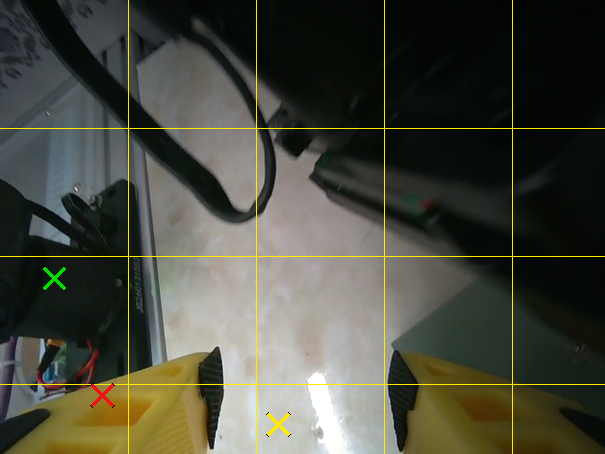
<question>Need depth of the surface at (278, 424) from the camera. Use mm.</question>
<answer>192 millimeters.</answer>
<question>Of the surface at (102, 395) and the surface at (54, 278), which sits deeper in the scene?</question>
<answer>The surface at (54, 278).</answer>
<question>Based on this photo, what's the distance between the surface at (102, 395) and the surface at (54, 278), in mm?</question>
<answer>188 millimeters.</answer>
